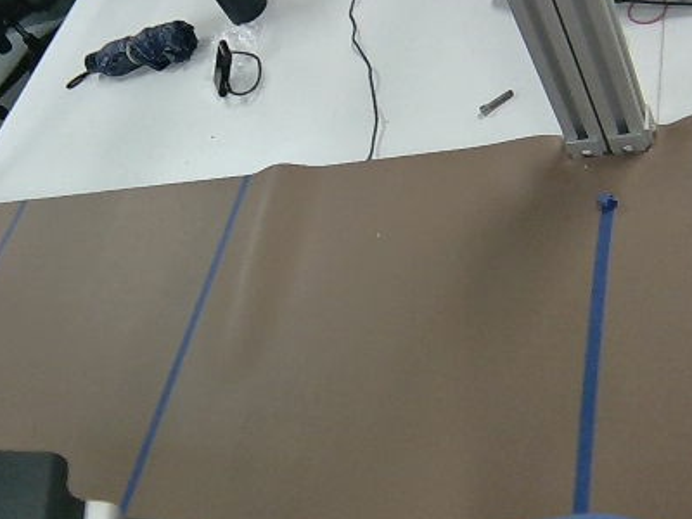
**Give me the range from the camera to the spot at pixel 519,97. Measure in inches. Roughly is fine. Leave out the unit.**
36

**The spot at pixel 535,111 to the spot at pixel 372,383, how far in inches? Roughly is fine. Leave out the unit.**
15

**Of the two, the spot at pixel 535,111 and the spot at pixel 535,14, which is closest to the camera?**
spot at pixel 535,14

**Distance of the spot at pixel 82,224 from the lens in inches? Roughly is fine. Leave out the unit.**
40

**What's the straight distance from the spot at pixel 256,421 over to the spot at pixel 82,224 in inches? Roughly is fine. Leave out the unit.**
17

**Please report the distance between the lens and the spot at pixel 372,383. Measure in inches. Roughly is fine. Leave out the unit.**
26

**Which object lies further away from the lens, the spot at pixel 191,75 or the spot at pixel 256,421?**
spot at pixel 191,75

